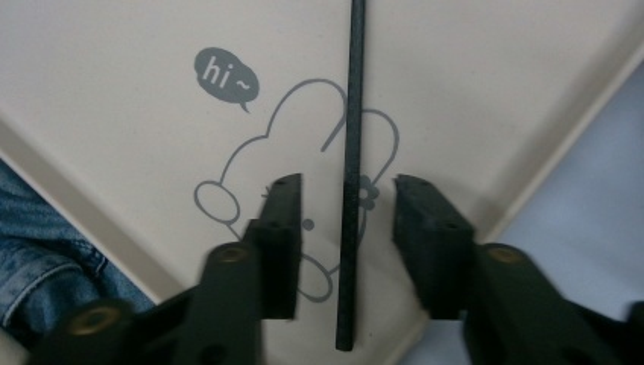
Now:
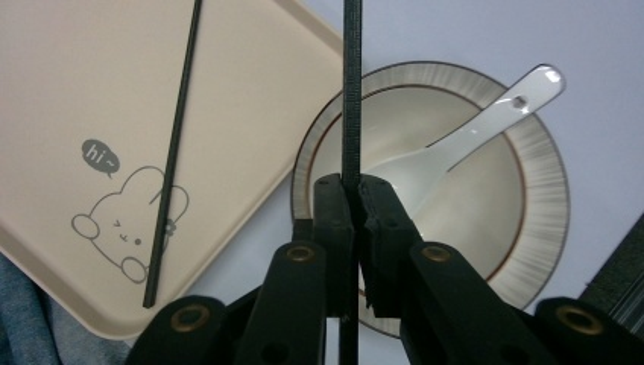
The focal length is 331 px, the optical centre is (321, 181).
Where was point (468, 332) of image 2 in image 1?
on the gripper
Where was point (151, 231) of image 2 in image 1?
[332, 203]
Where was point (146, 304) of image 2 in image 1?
[340, 346]
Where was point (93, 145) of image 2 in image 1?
[211, 58]
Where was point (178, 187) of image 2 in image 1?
[374, 113]
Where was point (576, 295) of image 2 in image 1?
out of view
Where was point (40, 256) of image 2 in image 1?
[156, 256]
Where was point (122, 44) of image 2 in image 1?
out of view
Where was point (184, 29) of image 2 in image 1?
out of view
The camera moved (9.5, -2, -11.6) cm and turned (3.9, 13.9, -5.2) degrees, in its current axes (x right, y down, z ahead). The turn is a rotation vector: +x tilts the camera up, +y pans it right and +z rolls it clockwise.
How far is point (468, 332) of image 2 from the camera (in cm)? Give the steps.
In image 1: it moves with the camera, so can't triangulate
Depth ~ 5.0 cm
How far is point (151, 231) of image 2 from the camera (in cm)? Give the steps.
In image 1: (332, 203)
Lens distortion: small
With the camera's turn undone = (332, 203) rotated by (-3.9, -13.9, 5.2) degrees = (247, 224)
Disparity in x = 247 - 151 = 96 px
Pixels from centre = 247 - 321 = -74 px
Depth = (focal length * move right - pixels from centre * move ahead) / disparity = (331 * 9.5 - (-74) * (-11.6)) / 96 = (3144.5 - 858.4) / 96 = 2286.1 / 96 = 23.8 cm
